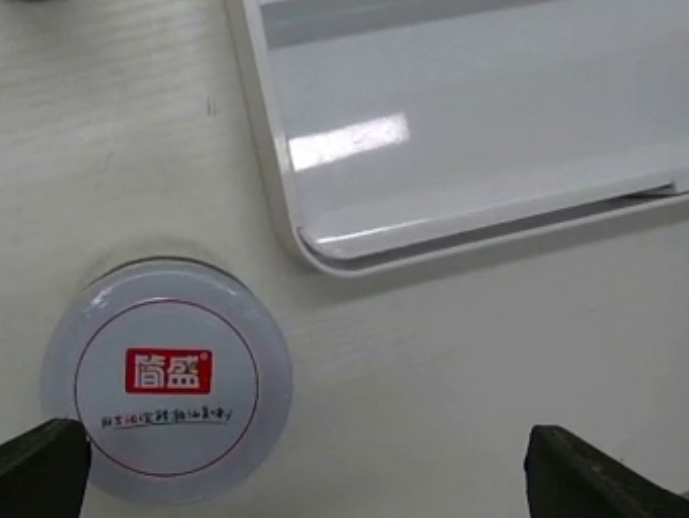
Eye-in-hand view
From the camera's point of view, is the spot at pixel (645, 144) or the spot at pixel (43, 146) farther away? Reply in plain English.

Between the spot at pixel (43, 146) and the spot at pixel (645, 144), the more distant from the lens is the spot at pixel (645, 144).

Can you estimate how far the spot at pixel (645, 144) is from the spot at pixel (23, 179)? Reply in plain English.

The distance from the spot at pixel (23, 179) to the spot at pixel (645, 144) is 9.0 in.

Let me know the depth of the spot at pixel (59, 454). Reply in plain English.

Seen from the camera, the spot at pixel (59, 454) lies at a depth of 5.3 in.

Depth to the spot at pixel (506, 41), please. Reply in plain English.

From where the picture was taken, the spot at pixel (506, 41) is about 11.7 in away.

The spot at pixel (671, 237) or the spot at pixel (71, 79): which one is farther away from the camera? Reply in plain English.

Comparing how far the spot at pixel (671, 237) and the spot at pixel (71, 79) are from the camera, the farther is the spot at pixel (671, 237).

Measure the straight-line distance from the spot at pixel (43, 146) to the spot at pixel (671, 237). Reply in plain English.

The segment joining the spot at pixel (43, 146) and the spot at pixel (671, 237) has a length of 9.6 in.

